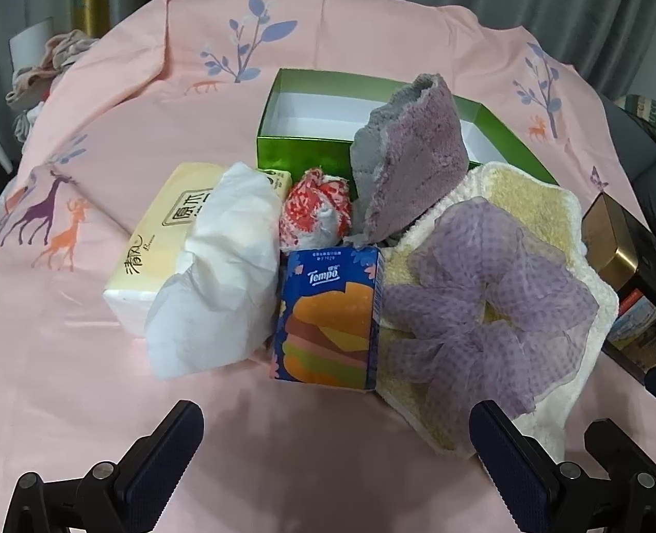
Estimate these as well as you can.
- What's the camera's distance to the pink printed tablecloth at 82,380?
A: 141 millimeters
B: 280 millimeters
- A
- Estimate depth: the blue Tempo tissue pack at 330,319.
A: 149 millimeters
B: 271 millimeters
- A
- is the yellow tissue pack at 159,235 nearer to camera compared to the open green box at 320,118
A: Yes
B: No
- A
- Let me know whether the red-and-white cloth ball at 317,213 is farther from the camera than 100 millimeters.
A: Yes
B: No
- A
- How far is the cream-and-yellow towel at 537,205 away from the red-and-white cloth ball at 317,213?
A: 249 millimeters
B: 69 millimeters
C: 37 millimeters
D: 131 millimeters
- D
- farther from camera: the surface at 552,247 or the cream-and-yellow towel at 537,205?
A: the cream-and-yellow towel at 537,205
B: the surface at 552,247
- A
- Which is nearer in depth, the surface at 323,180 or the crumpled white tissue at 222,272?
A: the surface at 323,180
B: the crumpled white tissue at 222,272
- B
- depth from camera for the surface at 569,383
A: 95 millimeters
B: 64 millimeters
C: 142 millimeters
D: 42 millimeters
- C
